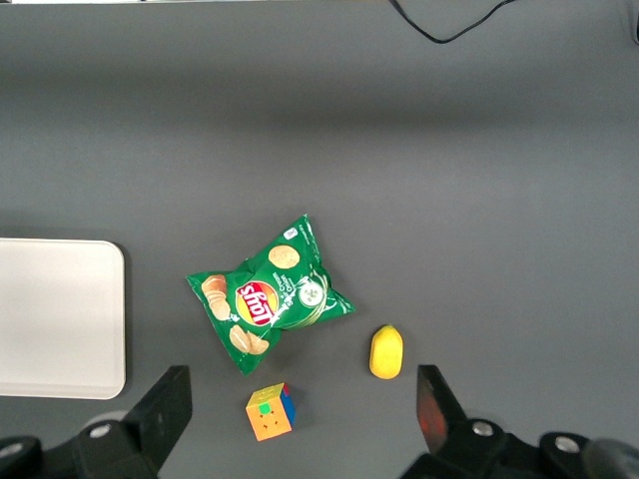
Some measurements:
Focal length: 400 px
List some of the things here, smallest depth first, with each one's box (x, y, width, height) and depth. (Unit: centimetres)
1. green chip bag: [187, 215, 167, 159]; 55.4 cm
2. colorful puzzle cube: [246, 383, 50, 58]; 56.2 cm
3. yellow oval object: [369, 324, 34, 55]; 57.4 cm

